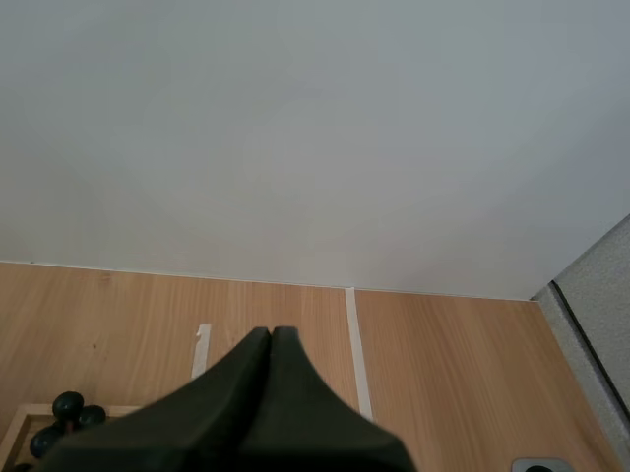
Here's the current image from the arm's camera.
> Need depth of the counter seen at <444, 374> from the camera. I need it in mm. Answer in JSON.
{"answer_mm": 423}
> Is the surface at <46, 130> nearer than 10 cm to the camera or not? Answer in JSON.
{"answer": false}
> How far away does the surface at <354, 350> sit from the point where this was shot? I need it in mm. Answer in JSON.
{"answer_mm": 419}
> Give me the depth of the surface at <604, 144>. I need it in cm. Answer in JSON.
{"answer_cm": 32.8}
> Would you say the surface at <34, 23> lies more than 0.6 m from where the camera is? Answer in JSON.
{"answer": false}
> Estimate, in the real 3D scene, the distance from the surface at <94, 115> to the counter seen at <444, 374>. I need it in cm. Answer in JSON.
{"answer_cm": 41.5}
